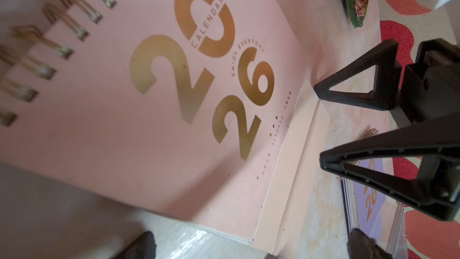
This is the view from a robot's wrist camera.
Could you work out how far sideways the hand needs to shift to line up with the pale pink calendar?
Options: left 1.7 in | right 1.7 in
left 1.7 in
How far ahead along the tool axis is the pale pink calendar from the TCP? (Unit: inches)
0.7 in
